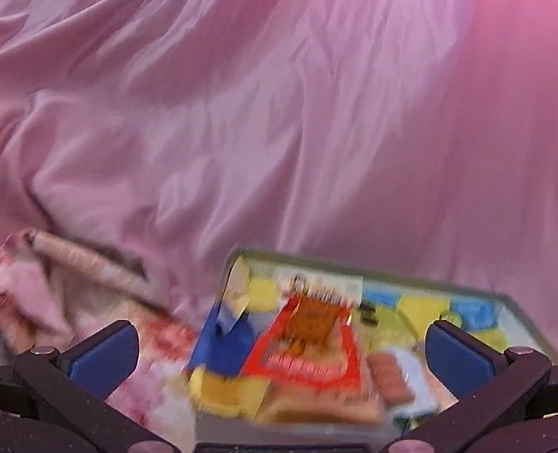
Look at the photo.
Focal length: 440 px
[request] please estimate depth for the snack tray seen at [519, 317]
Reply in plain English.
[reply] The depth of the snack tray seen at [519, 317] is 18.6 inches.
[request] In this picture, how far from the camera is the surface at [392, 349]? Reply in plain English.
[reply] The z-distance from the camera to the surface at [392, 349] is 15.3 inches.
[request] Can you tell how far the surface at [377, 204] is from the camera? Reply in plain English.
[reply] The surface at [377, 204] is at a depth of 20.6 inches.
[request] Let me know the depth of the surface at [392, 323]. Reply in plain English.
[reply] The z-distance from the camera to the surface at [392, 323] is 18.2 inches.
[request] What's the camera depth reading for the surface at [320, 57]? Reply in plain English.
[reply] From the lens, the surface at [320, 57] is about 21.3 inches away.
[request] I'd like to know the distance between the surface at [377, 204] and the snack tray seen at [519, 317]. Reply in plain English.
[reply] Going straight from the surface at [377, 204] to the snack tray seen at [519, 317] covers 8.9 inches.
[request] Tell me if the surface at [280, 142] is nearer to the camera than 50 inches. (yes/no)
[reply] yes
